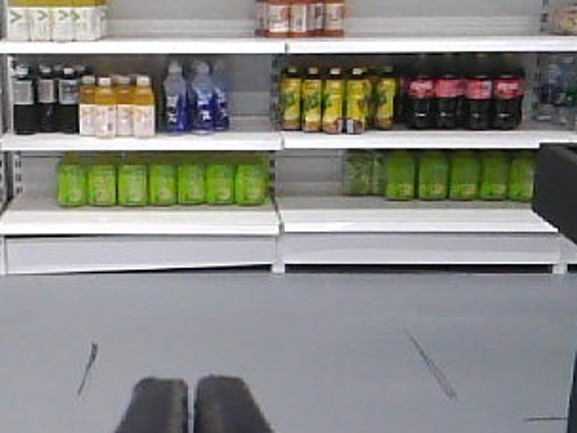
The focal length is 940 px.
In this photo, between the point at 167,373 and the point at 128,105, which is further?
the point at 128,105

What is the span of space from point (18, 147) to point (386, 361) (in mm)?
1310

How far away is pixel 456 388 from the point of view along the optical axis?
7.427 ft

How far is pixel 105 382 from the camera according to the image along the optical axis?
2202 mm

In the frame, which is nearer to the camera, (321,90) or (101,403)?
(101,403)

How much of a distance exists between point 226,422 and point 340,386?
2.178m

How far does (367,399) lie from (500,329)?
1.954 ft

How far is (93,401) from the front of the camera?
2107 mm

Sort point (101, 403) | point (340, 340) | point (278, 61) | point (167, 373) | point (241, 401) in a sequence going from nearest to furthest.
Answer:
point (241, 401), point (101, 403), point (167, 373), point (340, 340), point (278, 61)

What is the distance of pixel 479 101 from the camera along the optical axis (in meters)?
3.054

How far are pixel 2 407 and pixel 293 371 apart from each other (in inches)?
27.38

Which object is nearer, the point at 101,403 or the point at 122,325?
the point at 101,403

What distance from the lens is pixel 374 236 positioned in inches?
117.31

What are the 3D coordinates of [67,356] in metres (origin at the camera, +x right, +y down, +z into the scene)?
(-0.557, 0.352, 2.327)

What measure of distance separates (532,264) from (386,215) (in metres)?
0.477

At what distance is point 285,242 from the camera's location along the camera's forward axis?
295.0 cm

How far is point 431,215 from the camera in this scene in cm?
307.5

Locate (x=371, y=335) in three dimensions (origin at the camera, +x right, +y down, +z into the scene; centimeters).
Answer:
(21.5, 31.6, 254.3)

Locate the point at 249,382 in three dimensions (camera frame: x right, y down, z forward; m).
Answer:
(-0.095, 0.396, 2.240)

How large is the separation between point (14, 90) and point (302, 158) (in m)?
1.005

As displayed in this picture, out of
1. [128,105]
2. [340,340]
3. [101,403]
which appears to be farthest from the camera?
[128,105]

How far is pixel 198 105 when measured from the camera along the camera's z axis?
293.0cm

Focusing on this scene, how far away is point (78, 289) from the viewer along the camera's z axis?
109.04 inches
